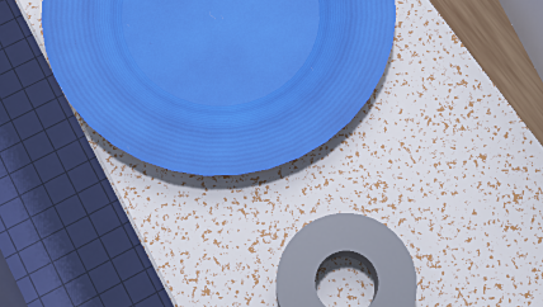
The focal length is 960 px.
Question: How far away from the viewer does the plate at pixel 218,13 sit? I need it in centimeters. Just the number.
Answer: 53.8

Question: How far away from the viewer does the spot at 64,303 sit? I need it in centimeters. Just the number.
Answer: 109.6

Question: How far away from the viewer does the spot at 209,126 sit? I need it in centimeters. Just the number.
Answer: 51.5

